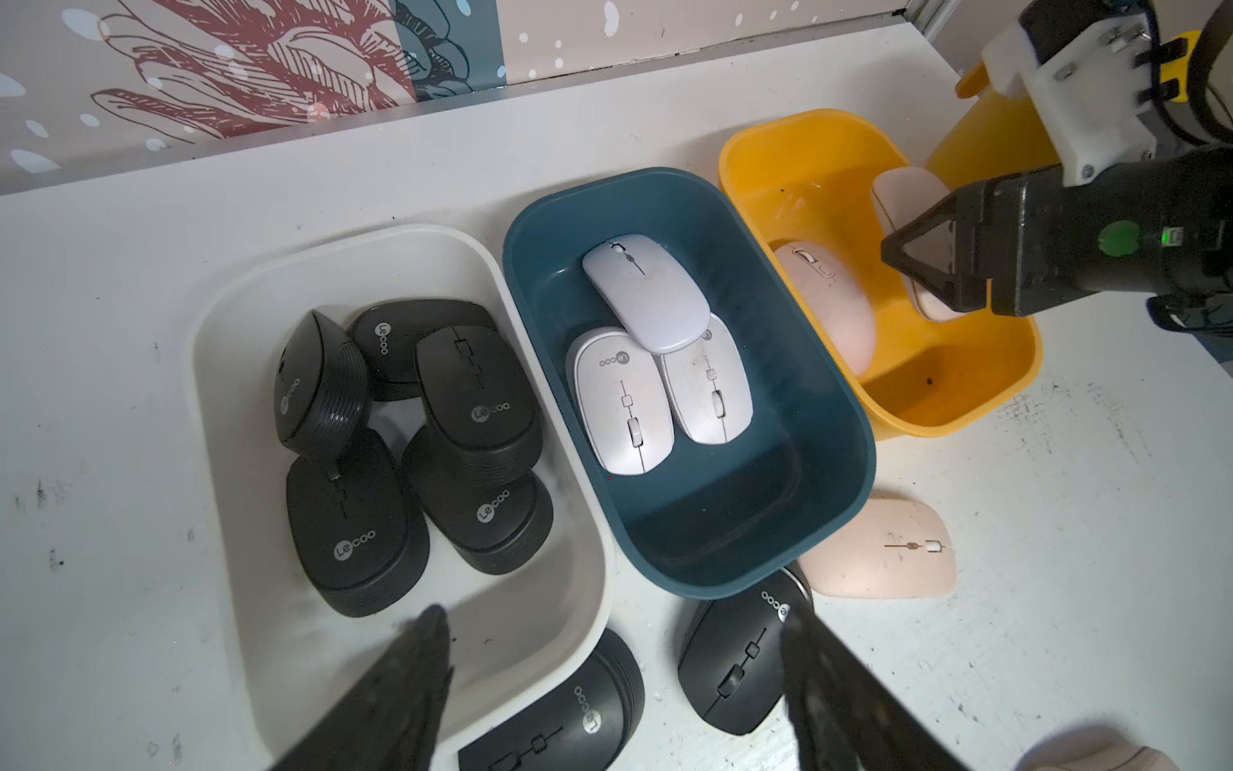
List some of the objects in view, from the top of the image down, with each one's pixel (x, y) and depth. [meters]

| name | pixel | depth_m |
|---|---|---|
| yellow plastic bin | [808, 176] | 0.400 |
| white computer mouse | [655, 299] | 0.287 |
| white computer mouse | [836, 299] | 0.322 |
| black computer mouse | [388, 335] | 0.268 |
| white computer mouse | [615, 383] | 0.279 |
| white computer mouse | [706, 383] | 0.292 |
| black computer mouse | [322, 398] | 0.219 |
| black computer mouse | [481, 410] | 0.231 |
| dark blue plastic bin | [708, 522] | 0.284 |
| black computer mouse | [496, 529] | 0.237 |
| black computer mouse | [361, 539] | 0.226 |
| white plastic bin | [517, 636] | 0.243 |
| black computer mouse | [731, 671] | 0.236 |
| black computer mouse | [584, 723] | 0.213 |

